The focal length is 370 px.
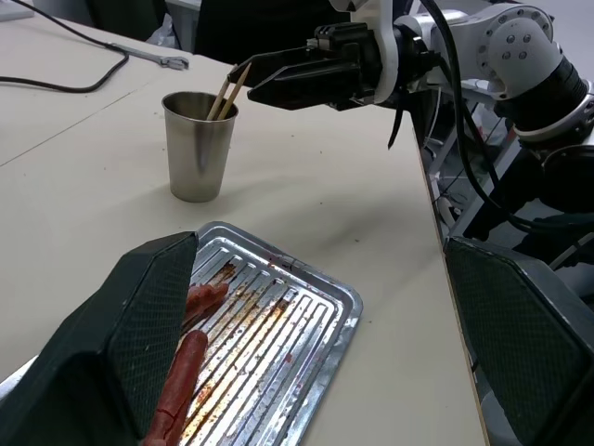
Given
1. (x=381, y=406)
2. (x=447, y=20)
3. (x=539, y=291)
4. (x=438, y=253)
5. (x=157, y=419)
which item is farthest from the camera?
(x=438, y=253)

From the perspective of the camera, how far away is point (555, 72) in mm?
284

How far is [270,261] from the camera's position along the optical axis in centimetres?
30.0

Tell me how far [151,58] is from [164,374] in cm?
65.2

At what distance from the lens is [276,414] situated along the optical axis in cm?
20.4

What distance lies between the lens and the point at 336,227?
36.3cm

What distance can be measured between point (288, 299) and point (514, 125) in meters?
0.265

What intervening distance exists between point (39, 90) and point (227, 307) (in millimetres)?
388

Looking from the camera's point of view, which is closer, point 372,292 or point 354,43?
point 354,43

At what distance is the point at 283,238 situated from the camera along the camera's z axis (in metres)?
0.329

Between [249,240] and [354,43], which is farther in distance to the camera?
[249,240]

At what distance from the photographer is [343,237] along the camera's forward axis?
0.351 metres

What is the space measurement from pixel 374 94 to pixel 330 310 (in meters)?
0.166

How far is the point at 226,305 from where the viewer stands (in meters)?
0.256

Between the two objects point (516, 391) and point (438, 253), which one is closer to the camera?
point (516, 391)

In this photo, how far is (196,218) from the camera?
1.059ft

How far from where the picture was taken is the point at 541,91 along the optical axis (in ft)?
0.958

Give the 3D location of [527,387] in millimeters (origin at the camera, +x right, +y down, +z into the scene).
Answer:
(45, 30, 67)

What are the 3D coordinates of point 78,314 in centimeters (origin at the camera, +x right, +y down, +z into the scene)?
(-3.5, 1.5, 6.2)

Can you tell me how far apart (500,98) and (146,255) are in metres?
0.341

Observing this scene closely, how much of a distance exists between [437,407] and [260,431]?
0.118 m

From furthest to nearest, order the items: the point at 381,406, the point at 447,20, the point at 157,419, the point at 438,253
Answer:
the point at 438,253 > the point at 447,20 > the point at 381,406 > the point at 157,419

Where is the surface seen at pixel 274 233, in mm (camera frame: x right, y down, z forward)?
(-13, 8, 332)
